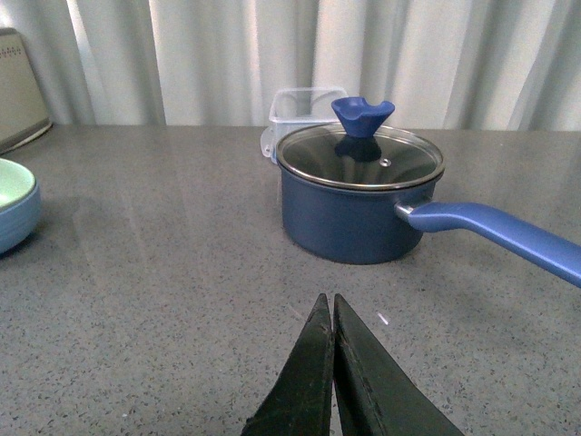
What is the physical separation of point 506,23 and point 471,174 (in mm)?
331

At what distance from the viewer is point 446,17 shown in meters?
0.63

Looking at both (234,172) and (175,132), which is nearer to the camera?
(234,172)

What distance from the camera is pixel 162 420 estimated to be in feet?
0.75

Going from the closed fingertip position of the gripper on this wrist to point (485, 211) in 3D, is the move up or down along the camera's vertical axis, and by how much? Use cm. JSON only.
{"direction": "up", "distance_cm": 3.1}

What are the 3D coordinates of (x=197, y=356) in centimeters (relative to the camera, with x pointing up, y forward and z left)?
(-10.0, 26.9, 7.0)

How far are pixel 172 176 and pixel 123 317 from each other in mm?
284

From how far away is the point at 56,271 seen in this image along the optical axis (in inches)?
13.93

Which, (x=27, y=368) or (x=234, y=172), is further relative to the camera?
(x=234, y=172)

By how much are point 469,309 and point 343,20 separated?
544 mm

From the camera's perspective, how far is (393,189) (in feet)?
1.02

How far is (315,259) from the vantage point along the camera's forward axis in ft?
1.21

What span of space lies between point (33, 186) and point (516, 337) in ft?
1.57

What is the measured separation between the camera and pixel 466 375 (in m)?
0.26

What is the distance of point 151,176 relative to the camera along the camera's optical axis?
21.33 inches

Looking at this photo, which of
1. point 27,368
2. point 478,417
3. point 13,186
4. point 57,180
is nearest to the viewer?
point 478,417

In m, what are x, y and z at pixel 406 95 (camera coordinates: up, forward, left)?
(0.250, 0.711, -0.228)

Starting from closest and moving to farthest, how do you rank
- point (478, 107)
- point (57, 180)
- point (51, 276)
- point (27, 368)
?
point (27, 368)
point (51, 276)
point (57, 180)
point (478, 107)

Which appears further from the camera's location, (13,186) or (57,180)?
(57,180)

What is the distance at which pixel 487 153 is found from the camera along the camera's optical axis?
2.053ft

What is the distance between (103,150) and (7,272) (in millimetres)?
341

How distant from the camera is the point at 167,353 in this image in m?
0.27

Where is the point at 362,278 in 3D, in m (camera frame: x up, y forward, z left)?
(-0.053, 0.345, -0.068)

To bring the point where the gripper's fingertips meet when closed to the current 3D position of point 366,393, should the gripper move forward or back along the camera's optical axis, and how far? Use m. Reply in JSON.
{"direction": "back", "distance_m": 0.035}

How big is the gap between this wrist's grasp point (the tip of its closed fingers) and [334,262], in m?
0.27

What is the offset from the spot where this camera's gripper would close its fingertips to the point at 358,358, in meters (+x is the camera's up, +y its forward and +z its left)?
(-0.005, -0.027, -0.006)

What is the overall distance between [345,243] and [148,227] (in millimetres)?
232
